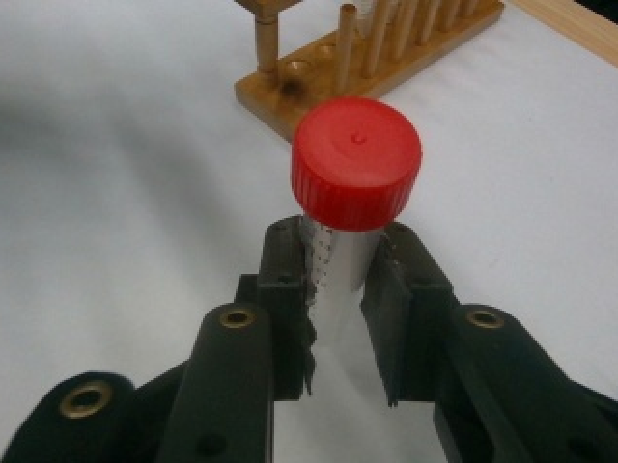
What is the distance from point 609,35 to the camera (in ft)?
1.31

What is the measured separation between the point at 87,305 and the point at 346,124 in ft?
0.65

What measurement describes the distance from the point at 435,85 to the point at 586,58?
0.440ft

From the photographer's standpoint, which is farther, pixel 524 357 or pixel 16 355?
pixel 16 355

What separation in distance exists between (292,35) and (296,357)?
329 millimetres

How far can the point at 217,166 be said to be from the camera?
0.866 feet

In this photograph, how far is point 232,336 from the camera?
0.216 ft

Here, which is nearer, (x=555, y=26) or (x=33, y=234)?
(x=33, y=234)

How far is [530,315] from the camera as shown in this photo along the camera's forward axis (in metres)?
0.22

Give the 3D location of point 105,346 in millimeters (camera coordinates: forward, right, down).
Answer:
(196, -97, 55)

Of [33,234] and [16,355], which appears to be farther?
[33,234]

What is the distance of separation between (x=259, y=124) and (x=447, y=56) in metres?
0.17

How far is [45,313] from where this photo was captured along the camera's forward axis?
0.20 metres

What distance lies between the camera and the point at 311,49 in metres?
0.31

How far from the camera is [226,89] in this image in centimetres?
30.7

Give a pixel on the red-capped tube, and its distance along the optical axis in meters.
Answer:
(350,207), 0.053 meters

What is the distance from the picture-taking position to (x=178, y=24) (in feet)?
1.16

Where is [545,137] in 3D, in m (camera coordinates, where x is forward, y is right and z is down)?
(0.290, 0.161, -0.064)
